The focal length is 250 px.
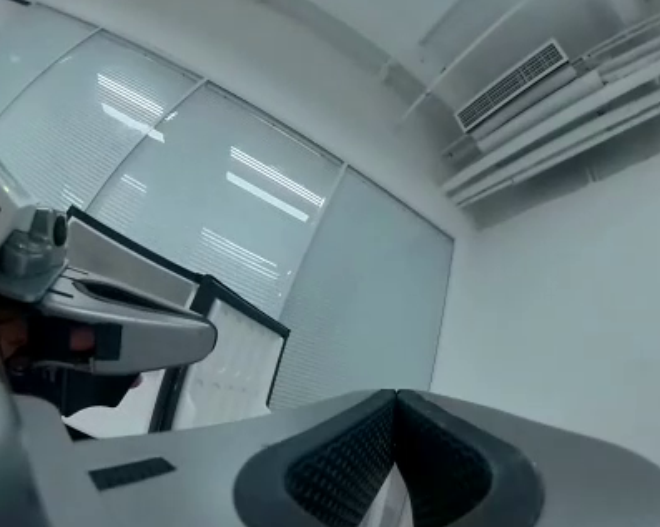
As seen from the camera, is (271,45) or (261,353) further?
(271,45)

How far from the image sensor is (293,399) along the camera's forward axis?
118.5 cm

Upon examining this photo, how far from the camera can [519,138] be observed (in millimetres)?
1273

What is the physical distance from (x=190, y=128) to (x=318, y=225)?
936 millimetres

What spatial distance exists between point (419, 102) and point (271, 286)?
168.6 centimetres

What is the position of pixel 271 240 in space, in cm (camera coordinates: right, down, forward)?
(-31.0, -12.2, 136.0)

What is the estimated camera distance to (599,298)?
83.9cm

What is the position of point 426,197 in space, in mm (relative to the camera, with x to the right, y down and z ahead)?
(763, -550, 1884)

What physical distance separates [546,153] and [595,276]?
90.2 cm

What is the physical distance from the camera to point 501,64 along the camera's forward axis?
1349 millimetres

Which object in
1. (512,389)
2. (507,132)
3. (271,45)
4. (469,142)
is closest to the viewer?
(512,389)

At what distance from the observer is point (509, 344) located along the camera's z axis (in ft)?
4.18

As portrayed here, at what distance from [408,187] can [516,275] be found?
3.481 feet

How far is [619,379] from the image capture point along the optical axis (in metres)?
0.60

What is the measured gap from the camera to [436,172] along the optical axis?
2013 mm

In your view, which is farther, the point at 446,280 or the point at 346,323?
the point at 446,280

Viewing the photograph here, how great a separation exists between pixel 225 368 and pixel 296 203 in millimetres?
1032

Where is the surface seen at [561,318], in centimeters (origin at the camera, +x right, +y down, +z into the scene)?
(129.2, 32.5, 101.8)

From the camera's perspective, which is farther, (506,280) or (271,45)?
(271,45)

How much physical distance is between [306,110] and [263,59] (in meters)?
0.57

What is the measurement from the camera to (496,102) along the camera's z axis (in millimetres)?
1238

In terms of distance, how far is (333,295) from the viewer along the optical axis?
140.4cm

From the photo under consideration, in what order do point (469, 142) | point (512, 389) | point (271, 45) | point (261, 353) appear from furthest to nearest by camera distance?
point (469, 142) > point (271, 45) > point (512, 389) > point (261, 353)
